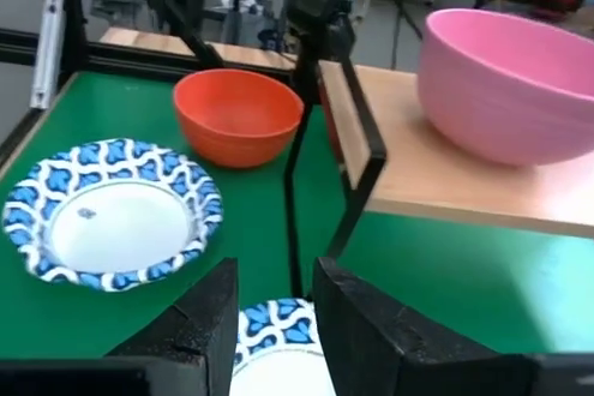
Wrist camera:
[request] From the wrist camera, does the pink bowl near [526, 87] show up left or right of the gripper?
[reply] Right
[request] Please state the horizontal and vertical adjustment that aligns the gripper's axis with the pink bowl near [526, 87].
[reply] 0.153 m right, 0.044 m up
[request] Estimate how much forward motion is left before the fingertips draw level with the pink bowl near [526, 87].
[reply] 0.143 m
